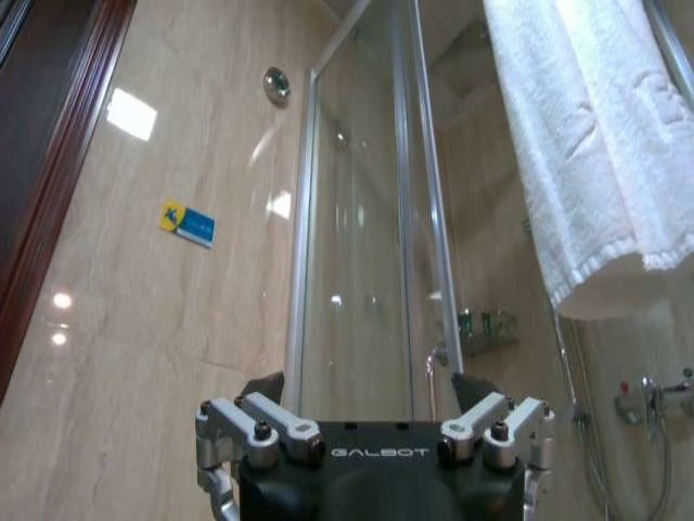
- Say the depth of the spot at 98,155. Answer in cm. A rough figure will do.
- About 73 cm.
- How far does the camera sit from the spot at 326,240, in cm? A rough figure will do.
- About 96 cm.
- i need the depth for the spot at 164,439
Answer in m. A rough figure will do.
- About 0.67 m.
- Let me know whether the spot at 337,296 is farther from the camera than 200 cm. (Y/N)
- N.
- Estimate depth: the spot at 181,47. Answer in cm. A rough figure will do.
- About 95 cm.
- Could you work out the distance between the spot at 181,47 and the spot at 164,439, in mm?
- About 749 mm.
